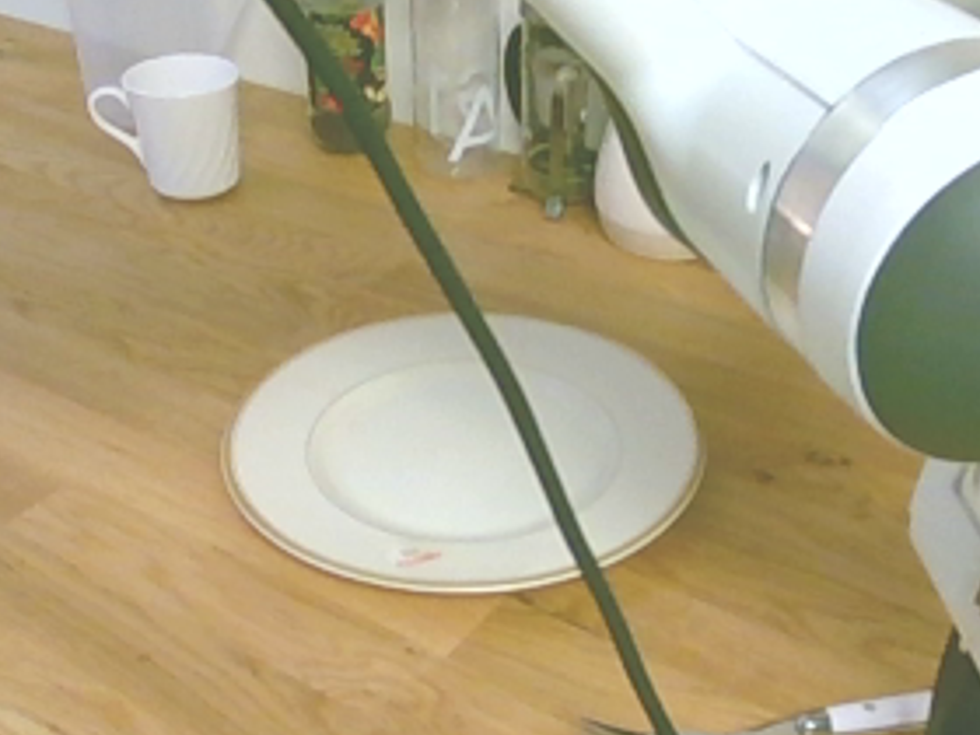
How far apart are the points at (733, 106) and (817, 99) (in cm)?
3.1
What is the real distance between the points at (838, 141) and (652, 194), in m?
0.095
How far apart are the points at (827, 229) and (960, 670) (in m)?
0.248
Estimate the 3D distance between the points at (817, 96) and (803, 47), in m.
0.022
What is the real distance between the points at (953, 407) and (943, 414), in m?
0.003
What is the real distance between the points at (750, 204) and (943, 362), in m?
0.073
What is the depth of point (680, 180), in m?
0.388
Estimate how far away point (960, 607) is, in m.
0.499
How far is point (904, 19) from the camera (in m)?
0.346
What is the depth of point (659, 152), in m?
0.393
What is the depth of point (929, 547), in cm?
52.7
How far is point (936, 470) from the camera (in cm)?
52.2
